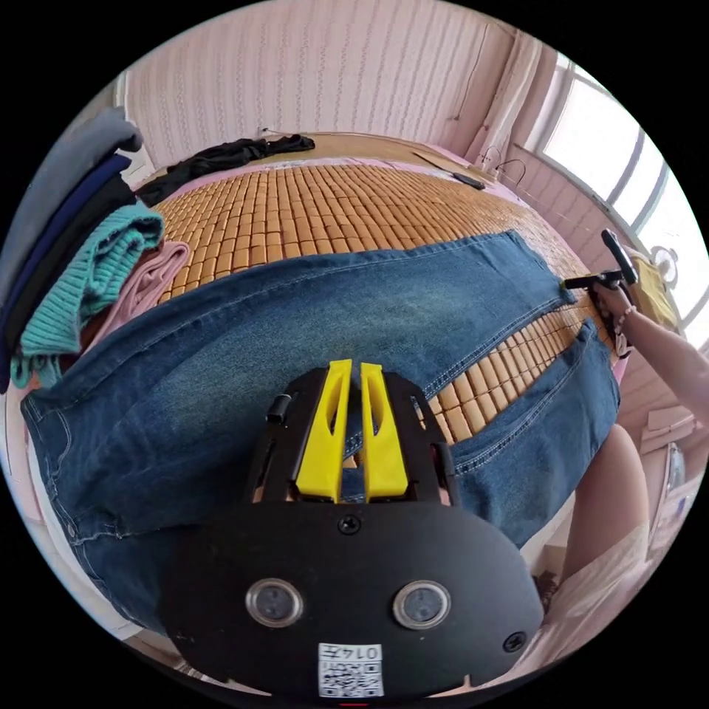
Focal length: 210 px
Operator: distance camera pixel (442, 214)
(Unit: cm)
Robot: 39.7
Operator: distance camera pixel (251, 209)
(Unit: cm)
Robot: 31.0
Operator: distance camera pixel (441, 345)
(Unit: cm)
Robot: 22.3
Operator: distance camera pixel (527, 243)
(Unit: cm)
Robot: 45.3
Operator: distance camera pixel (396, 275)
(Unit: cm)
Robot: 25.9
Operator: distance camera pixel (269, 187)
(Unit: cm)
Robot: 36.8
